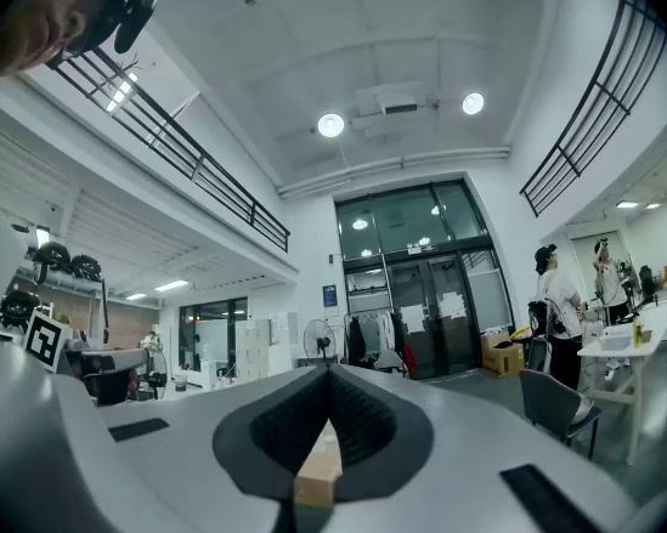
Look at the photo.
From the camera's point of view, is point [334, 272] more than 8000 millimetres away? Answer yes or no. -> no
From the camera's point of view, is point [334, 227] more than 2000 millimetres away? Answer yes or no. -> yes
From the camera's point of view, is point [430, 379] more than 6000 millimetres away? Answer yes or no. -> no
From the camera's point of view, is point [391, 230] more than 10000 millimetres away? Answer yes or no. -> no
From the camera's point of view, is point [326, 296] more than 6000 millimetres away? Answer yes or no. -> no
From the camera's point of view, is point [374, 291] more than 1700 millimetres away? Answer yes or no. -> yes
